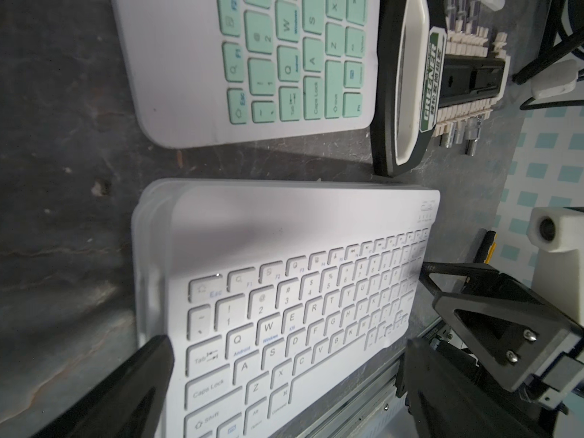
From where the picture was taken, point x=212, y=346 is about 4 inches away.
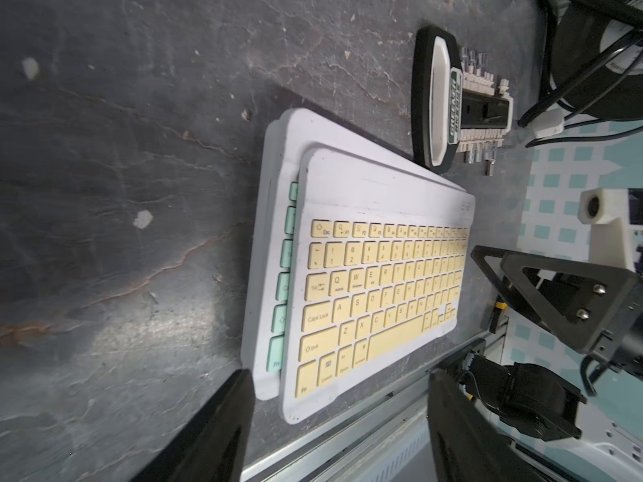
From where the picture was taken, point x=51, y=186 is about 4 inches away.
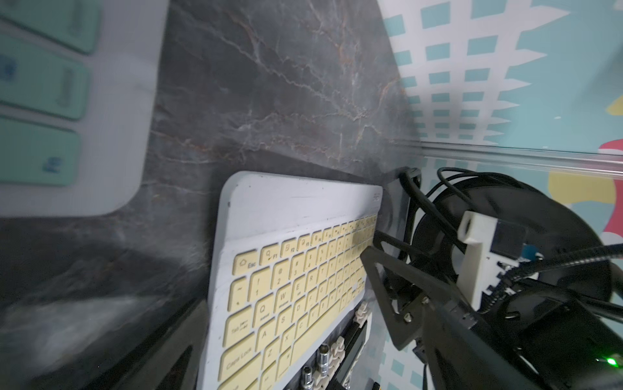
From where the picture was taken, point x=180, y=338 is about 3 inches away.
